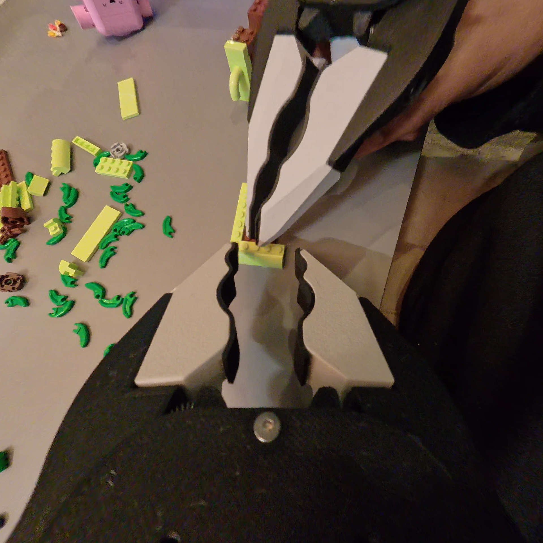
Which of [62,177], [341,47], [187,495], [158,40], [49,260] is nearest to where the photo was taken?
[187,495]

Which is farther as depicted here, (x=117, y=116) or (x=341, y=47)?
(x=117, y=116)

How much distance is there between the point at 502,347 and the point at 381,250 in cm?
8.1

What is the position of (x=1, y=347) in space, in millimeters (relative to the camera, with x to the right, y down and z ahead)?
(-203, 57, 172)

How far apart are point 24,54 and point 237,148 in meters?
0.306

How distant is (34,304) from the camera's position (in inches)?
7.02

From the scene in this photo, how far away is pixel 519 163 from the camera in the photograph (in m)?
0.186

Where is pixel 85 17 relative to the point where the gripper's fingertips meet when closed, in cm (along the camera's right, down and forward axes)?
(-18.6, -23.9, 7.5)

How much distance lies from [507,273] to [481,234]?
30 mm

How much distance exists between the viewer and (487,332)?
10.3 centimetres

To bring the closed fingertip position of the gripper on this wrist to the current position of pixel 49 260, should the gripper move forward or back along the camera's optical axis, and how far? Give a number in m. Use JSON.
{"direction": "forward", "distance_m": 0.035}

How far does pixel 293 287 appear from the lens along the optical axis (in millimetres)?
159

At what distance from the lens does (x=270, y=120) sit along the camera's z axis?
118mm

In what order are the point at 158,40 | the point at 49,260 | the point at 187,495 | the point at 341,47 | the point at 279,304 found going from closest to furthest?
the point at 187,495 → the point at 341,47 → the point at 279,304 → the point at 49,260 → the point at 158,40

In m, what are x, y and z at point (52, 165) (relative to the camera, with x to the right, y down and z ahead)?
(-0.195, -0.094, 0.203)

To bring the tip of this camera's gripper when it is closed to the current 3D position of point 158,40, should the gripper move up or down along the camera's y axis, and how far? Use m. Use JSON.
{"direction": "up", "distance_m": 0.233}

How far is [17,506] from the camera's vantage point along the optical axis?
14.2 centimetres

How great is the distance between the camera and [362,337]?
0.250ft

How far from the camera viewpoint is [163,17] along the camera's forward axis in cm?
25.2

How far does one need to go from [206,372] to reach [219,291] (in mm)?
37

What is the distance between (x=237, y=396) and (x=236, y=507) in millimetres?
113

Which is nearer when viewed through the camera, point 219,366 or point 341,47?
point 219,366

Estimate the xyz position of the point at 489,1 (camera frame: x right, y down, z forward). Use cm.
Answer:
(9.1, -11.3, 9.5)

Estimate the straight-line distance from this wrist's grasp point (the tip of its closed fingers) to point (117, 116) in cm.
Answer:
21.4

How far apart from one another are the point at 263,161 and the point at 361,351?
0.345 feet

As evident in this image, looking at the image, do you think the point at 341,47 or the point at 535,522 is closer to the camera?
the point at 535,522

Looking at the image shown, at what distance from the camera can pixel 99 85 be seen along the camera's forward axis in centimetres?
23.6
